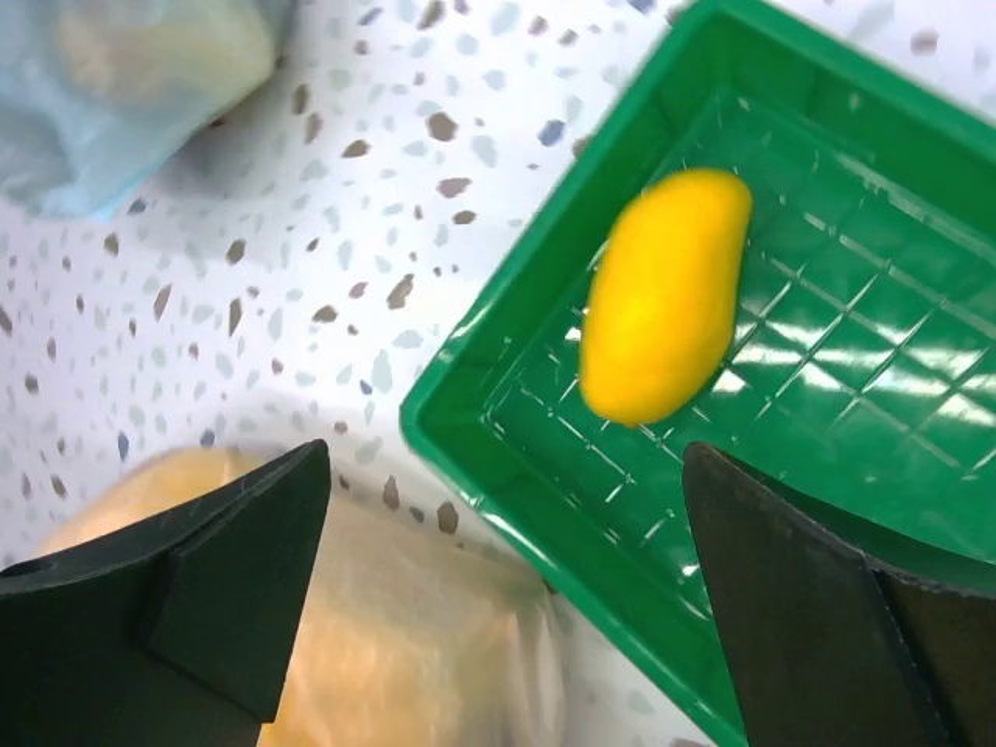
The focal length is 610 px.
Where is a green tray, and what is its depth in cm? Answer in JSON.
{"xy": [852, 389], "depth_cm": 28.2}
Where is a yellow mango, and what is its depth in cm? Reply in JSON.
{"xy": [662, 299], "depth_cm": 25.1}
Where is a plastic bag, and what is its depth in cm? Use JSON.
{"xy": [109, 81], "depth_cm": 30.9}
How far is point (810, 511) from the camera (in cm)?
9.8
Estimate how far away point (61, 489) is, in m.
0.494
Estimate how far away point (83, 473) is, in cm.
48.4
